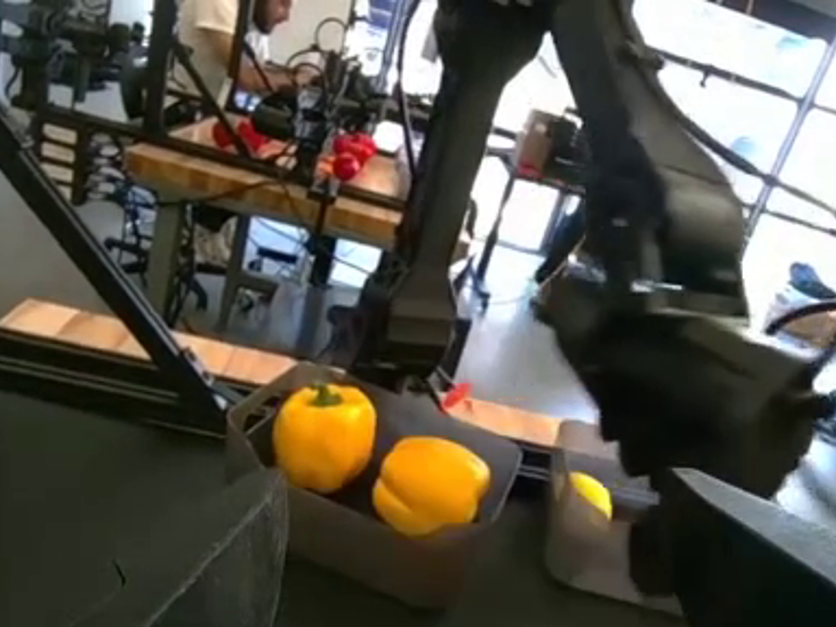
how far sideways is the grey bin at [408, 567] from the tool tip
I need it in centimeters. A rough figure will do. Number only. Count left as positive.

+2

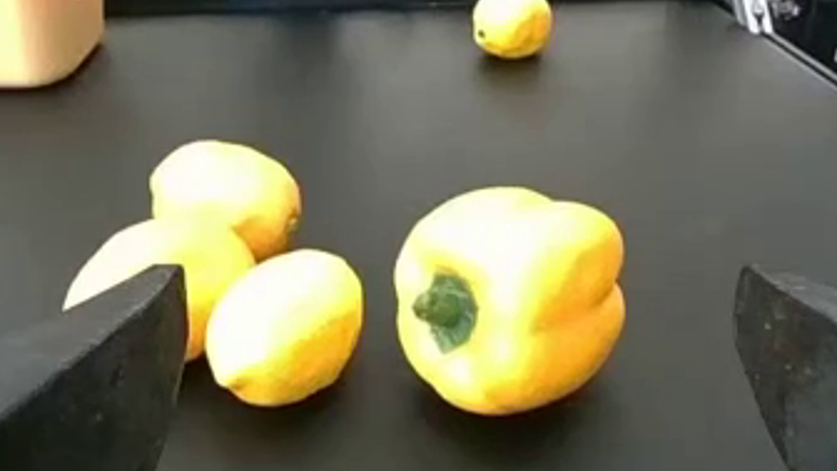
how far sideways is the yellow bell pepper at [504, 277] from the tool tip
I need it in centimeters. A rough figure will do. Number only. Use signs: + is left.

-3

